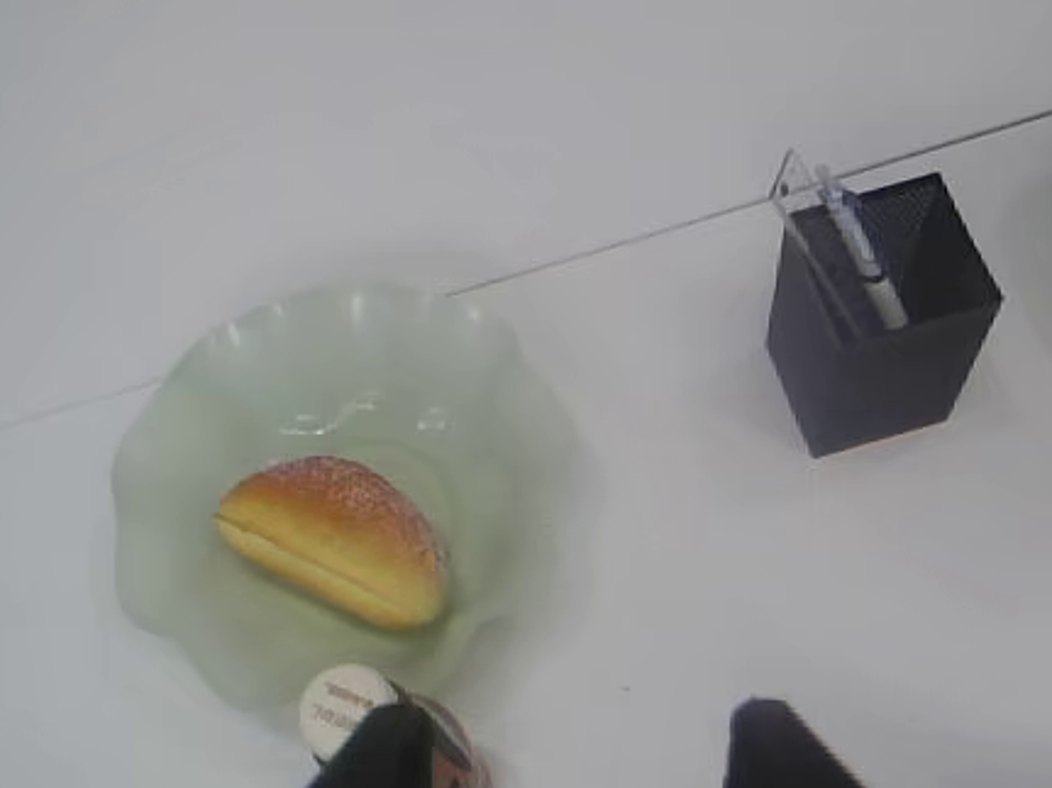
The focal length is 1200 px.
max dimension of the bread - 4 inches.
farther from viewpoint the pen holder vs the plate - The plate.
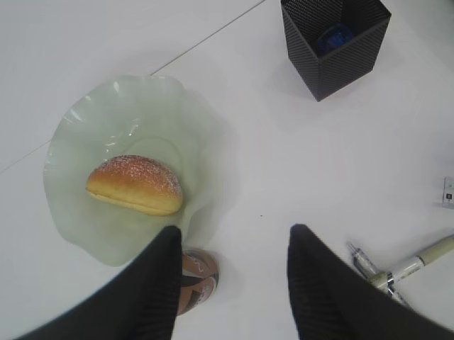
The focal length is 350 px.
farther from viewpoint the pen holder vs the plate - The plate.
